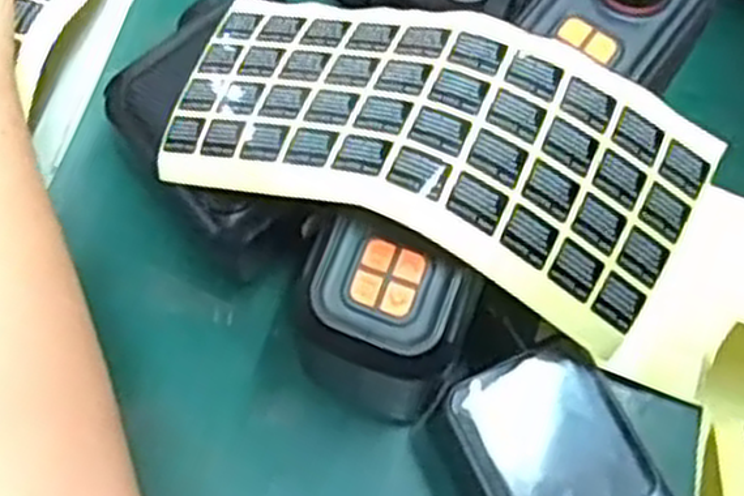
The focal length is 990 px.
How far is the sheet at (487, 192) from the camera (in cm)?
33.8
